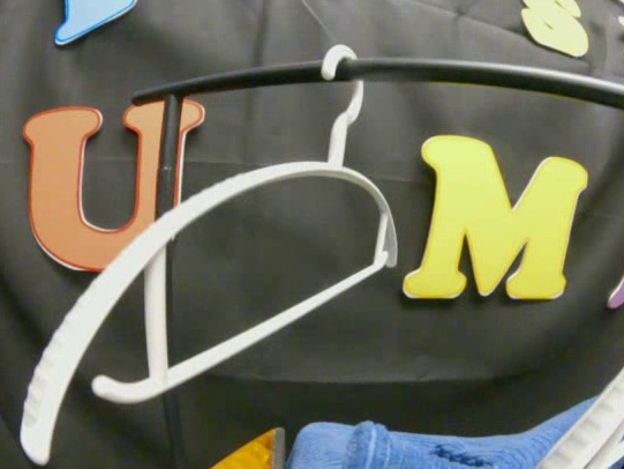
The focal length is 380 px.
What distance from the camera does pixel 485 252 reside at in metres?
0.547

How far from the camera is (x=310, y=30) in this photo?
490 mm

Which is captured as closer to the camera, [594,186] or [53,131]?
[53,131]

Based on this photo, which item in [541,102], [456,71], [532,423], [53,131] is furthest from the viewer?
[532,423]

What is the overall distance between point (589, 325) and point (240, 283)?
724 mm

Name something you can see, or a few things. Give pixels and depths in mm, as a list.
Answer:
- black rail (485, 74): 167 mm
- black upright post (167, 195): 301 mm

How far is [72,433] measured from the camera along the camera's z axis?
51.4 centimetres

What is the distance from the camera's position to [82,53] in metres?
0.452

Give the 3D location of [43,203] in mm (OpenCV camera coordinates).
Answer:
(-411, -66, 458)

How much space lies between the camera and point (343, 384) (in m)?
0.545

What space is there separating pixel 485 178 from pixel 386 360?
0.363 m

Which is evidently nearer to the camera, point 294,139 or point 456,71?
point 456,71

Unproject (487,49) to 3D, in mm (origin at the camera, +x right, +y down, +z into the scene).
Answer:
(304, -376, 518)

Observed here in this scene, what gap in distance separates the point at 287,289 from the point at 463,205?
300 mm

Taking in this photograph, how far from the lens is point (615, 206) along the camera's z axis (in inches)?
23.09

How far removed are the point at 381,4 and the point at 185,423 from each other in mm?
866

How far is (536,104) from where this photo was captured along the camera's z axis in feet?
1.748

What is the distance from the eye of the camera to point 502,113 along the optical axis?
528mm
